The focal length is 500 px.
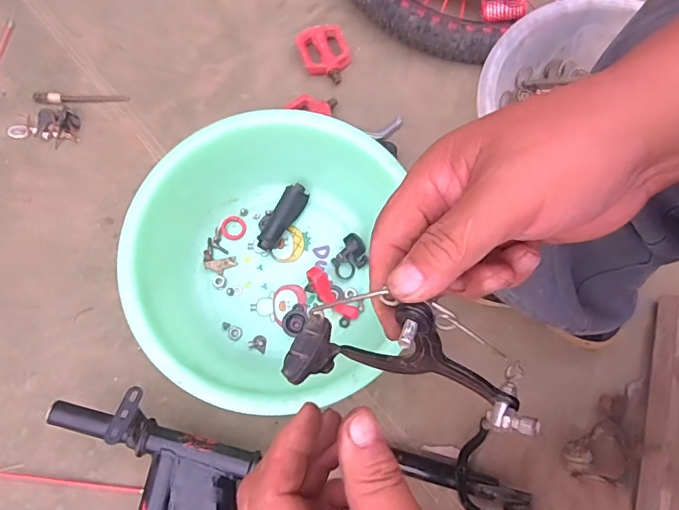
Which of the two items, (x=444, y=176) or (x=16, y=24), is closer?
(x=444, y=176)

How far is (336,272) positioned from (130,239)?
0.874ft

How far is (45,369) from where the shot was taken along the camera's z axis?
0.646 metres

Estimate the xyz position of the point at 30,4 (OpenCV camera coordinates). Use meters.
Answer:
(-0.497, -0.403, 0.802)

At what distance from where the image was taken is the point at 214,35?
2.632ft

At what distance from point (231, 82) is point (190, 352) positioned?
1.399 ft

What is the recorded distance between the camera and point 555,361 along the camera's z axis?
2.178 feet

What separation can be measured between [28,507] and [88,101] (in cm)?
55.7

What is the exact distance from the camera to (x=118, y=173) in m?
0.720

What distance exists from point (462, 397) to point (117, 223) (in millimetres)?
533

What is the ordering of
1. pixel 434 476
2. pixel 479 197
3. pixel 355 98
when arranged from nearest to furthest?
pixel 479 197, pixel 434 476, pixel 355 98

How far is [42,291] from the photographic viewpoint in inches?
26.39

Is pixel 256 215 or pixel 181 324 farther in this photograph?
pixel 256 215

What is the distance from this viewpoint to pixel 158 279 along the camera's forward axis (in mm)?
613

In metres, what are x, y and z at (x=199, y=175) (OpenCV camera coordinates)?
(-0.182, -0.104, 0.651)

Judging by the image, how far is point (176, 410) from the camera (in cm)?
63.4

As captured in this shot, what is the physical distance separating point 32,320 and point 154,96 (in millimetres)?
364

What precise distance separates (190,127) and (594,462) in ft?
2.303

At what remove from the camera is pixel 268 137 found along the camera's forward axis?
0.642m

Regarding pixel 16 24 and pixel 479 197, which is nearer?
pixel 479 197

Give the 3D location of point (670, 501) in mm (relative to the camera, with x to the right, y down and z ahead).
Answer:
(405, 302, 611)

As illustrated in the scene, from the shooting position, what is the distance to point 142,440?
0.568 meters

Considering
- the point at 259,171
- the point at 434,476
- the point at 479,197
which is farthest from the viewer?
the point at 259,171
